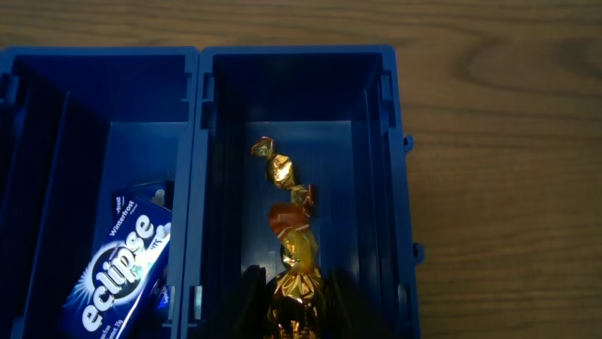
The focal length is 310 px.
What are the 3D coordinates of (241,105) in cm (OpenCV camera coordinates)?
(-3.8, -4.4, 20.4)

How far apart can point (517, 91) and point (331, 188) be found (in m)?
0.17

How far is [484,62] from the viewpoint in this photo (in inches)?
9.91

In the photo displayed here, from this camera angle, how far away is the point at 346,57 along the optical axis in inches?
6.34

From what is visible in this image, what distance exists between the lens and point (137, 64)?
0.16 m

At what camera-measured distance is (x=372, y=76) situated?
0.17 metres

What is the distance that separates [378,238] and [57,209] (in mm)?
183

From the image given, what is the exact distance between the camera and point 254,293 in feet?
0.24

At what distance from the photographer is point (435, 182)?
0.23m

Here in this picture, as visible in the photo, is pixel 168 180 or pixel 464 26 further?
pixel 464 26

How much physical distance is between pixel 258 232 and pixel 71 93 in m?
0.14

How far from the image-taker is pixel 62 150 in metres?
0.18

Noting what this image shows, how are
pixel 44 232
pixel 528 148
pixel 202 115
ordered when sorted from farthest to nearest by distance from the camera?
pixel 528 148, pixel 44 232, pixel 202 115

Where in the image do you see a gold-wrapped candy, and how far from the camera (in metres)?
[296, 288], 0.083 metres

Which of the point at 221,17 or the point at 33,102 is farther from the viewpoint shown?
the point at 221,17

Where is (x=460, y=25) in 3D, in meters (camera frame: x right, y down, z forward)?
(0.137, -0.125, 0.260)

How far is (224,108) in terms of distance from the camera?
17.4 centimetres

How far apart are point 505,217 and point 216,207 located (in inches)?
7.96
